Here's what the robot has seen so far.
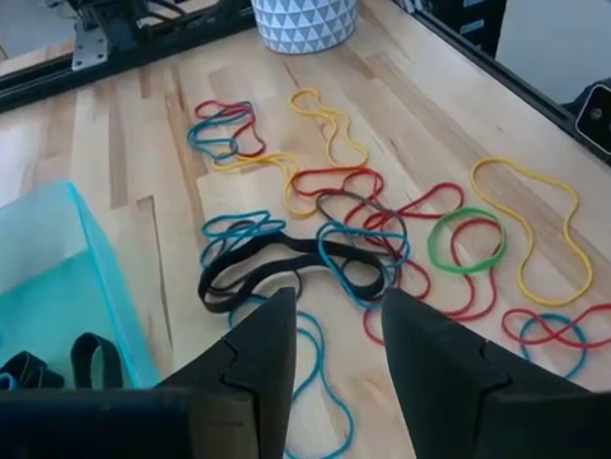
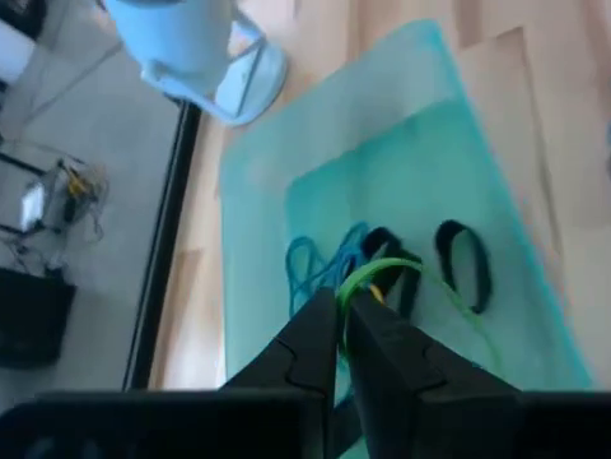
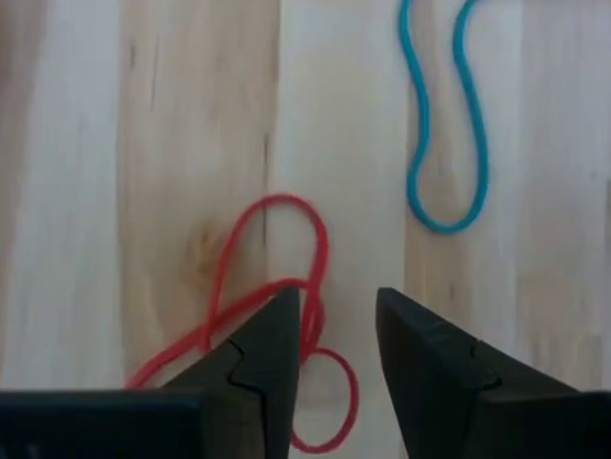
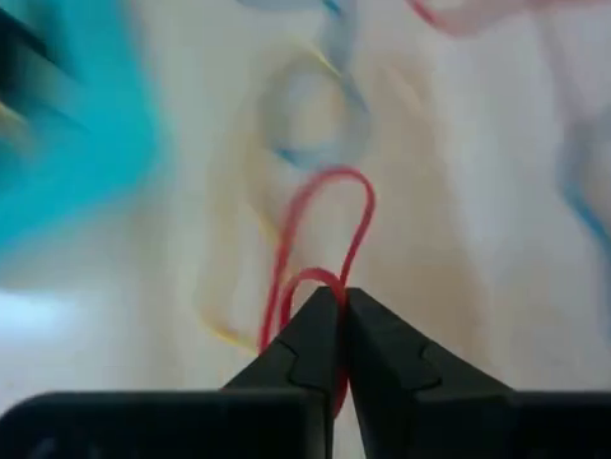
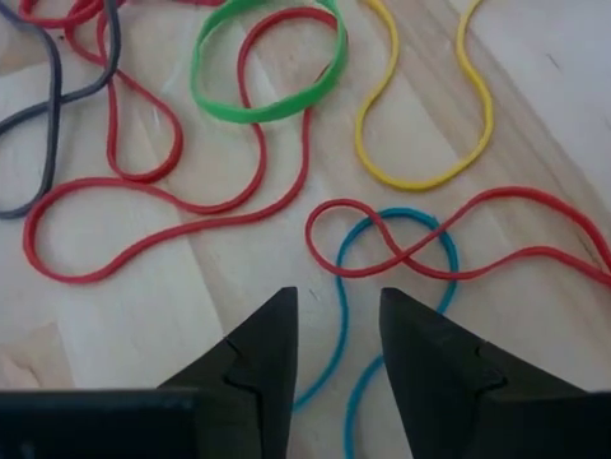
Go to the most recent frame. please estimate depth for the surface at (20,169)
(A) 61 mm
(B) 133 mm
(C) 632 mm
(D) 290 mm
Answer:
(B)
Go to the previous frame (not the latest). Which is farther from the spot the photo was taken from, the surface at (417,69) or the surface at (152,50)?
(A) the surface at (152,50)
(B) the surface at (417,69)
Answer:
(A)
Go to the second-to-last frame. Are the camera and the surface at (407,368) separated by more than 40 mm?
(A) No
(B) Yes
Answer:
(B)
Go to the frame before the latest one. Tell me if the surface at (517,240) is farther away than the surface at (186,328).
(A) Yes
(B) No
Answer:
(B)
